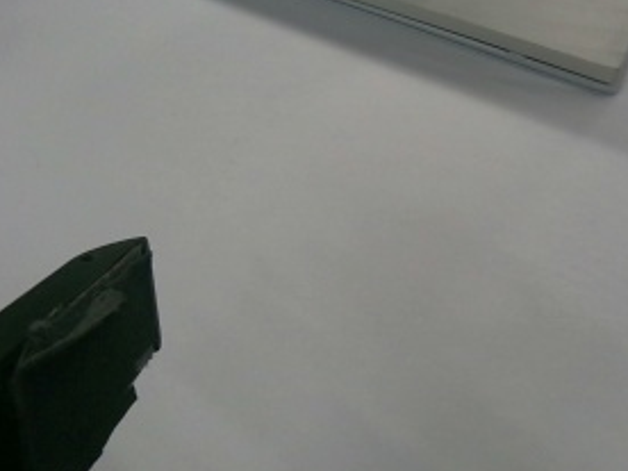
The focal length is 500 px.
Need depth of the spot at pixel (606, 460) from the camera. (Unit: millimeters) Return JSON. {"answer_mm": 152}
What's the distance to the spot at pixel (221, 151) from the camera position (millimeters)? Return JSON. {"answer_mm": 262}
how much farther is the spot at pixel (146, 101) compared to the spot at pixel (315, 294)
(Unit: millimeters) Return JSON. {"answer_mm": 92}
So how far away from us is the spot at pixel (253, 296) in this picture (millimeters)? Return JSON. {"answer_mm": 205}
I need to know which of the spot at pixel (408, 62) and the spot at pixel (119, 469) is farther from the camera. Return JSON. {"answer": "spot at pixel (408, 62)"}
